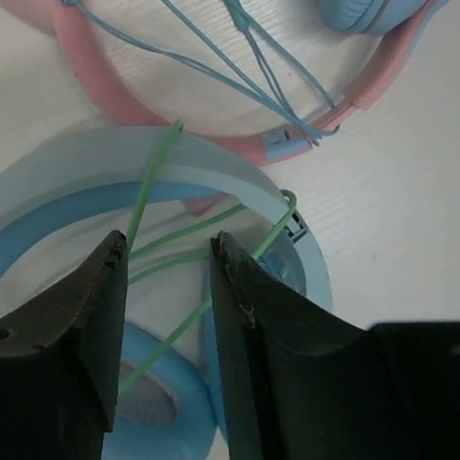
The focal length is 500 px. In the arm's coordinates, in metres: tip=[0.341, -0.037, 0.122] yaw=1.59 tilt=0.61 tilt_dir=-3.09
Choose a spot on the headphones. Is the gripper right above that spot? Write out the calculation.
Headphones: at (83, 175)
Spot straight below the gripper: (171, 200)
Offset right in the image ≈ -0.032 m
Offset up in the image ≈ 0.013 m
Image right, in the arm's axes = (cos(yaw), sin(yaw)) = (cos(1.59), sin(1.59)) = (-0.019, 1.000)
Image up, in the arm's axes = (-sin(yaw), cos(yaw)) = (-1.000, -0.019)
Move = offset right × image right + offset up × image up = -0.032 × (-0.019, 1.000) + 0.013 × (-1.000, -0.019) = (-0.012, -0.032) m
New position = tip + move = (0.341, -0.037) + (-0.012, -0.032) = (0.329, -0.069) m
Length of the move = √((-0.012)² + (-0.032)²) = 0.034 m
Lined up (within 0.02 m)? 0.034 ≥ 0.02, so no
